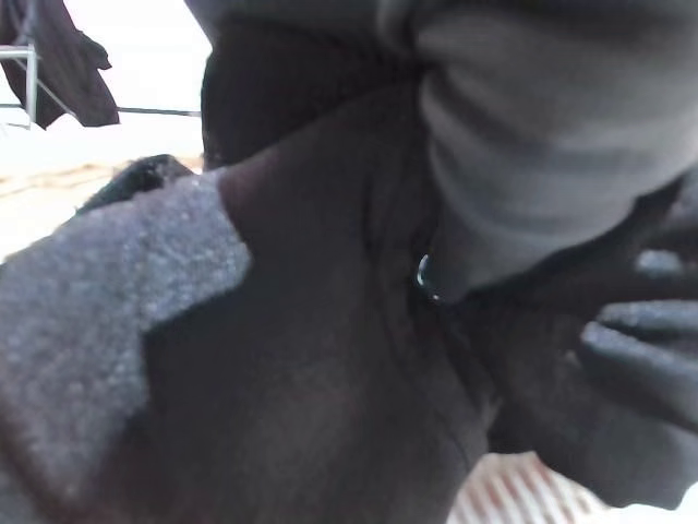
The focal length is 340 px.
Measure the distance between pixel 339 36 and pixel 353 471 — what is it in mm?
105

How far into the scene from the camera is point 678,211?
90 mm

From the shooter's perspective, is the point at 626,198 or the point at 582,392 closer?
the point at 626,198

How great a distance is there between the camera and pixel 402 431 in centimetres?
9.0

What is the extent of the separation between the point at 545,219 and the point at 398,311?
0.042m

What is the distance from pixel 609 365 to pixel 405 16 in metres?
0.095

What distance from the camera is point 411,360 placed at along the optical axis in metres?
0.093

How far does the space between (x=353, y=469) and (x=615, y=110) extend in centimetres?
9.5

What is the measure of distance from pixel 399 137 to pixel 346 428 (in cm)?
8.0

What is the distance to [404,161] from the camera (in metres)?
0.086

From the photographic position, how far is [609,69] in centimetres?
5.3

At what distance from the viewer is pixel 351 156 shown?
8.9cm

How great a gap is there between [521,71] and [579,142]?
14 millimetres

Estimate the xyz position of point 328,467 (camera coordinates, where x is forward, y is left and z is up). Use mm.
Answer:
(96, 8, -52)

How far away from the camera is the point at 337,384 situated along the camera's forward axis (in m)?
0.099

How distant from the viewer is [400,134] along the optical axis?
87mm

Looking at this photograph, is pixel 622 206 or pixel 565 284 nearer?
pixel 622 206

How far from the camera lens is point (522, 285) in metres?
0.085

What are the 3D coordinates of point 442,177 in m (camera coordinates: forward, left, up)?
(0.066, -0.017, 0.020)

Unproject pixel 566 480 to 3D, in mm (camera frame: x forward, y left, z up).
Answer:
(113, -69, -66)
